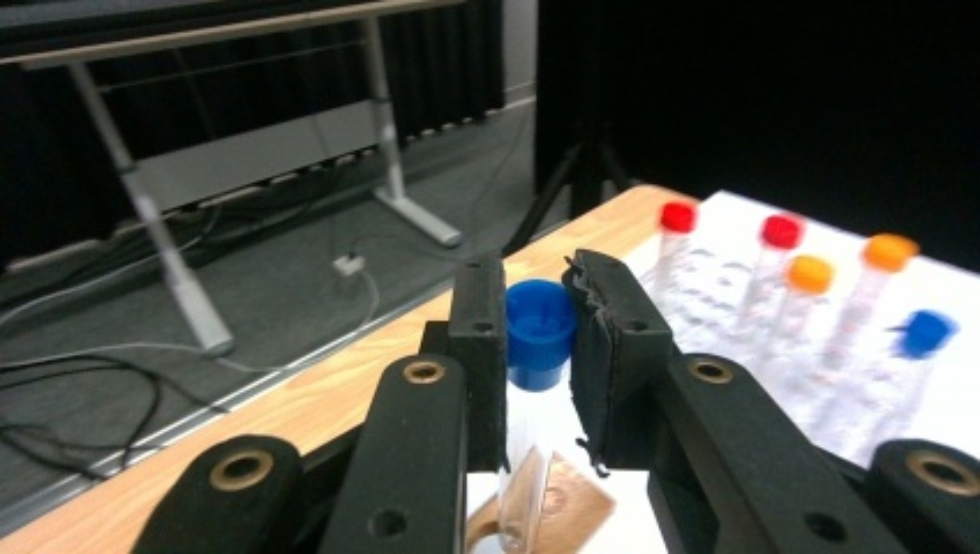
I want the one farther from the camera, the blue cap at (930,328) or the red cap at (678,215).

As for the blue cap at (930,328) and the red cap at (678,215), the farther away is the red cap.

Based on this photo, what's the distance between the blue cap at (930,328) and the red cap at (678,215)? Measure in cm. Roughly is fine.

As the crow flies, the blue cap at (930,328) to the red cap at (678,215) is 12 centimeters.

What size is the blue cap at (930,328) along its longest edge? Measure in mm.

The real-world length of the blue cap at (930,328) comes to approximately 22 millimeters.

